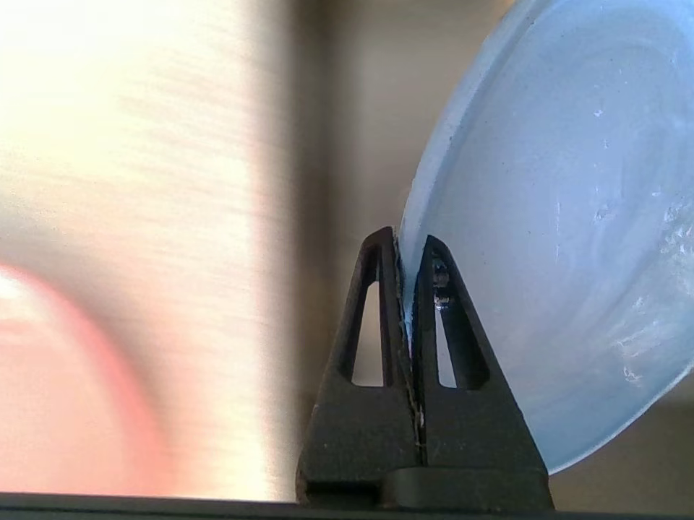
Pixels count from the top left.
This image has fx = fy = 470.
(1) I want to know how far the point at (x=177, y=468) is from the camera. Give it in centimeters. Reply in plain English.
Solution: 23.5 cm.
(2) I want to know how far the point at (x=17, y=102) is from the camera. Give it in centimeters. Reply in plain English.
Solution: 21.6 cm.
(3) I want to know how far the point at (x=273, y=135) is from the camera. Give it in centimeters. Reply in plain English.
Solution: 21.2 cm.
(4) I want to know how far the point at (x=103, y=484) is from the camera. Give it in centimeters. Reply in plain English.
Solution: 23.6 cm.
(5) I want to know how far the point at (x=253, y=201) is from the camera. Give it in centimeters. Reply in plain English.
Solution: 21.6 cm.
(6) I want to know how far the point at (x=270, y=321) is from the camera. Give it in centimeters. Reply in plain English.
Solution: 22.3 cm.
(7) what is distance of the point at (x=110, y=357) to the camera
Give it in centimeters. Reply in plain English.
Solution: Close to 22.5 cm.
